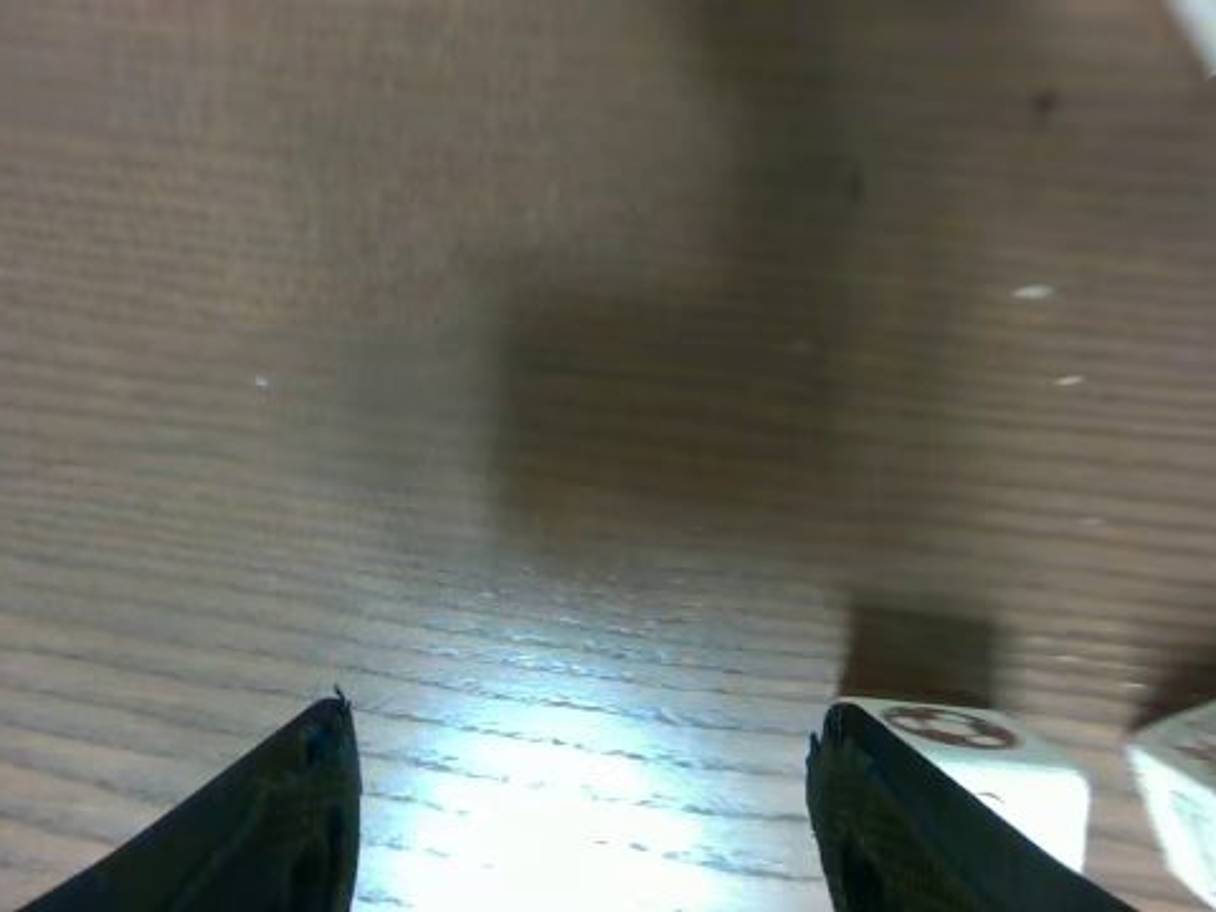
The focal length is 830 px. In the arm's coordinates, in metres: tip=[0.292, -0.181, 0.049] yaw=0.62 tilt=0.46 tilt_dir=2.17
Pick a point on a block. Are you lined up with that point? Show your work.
Block: at (989, 751)
Spot straight below the gripper: (576, 641)
Gap right in the image ≈ 0.066 m
Gap up in the image ≈ -0.013 m
Image right, in the arm's axes = (cos(yaw), sin(yaw)) = (cos(0.62), sin(0.62)) = (0.814, 0.581)
Image up, in the arm's axes = (-sin(yaw), cos(yaw)) = (-0.581, 0.814)
Move = gap right · image right + gap up · image up = 0.066 · (0.814, 0.581) + (-0.013) · (-0.581, 0.814) = (0.061, 0.028) m
Goal = tip + move = (0.292, -0.181) + (0.061, 0.028) = (0.353, -0.153) m
Length of the move = √(0.061² + 0.028²) = 0.067 m
Lined up (within 0.02 m)? 0.067 ≥ 0.02, so no
